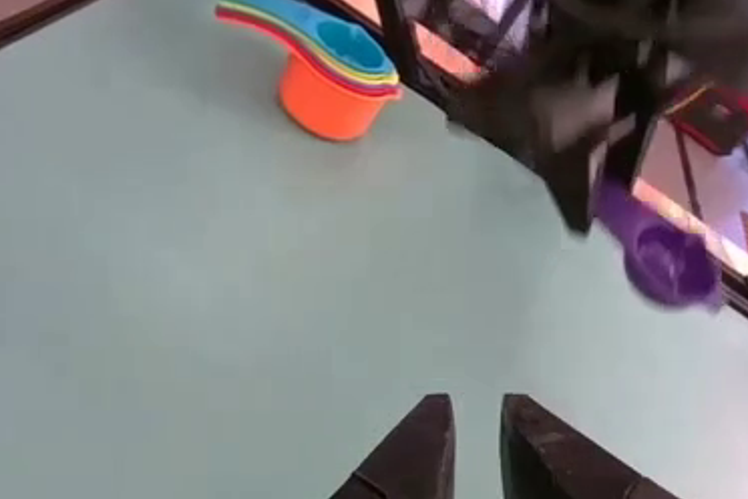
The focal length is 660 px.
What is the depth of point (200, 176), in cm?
43.0
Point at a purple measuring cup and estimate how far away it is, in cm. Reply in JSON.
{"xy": [670, 268], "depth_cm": 34.6}
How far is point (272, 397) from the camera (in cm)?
35.7
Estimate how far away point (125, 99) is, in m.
0.44
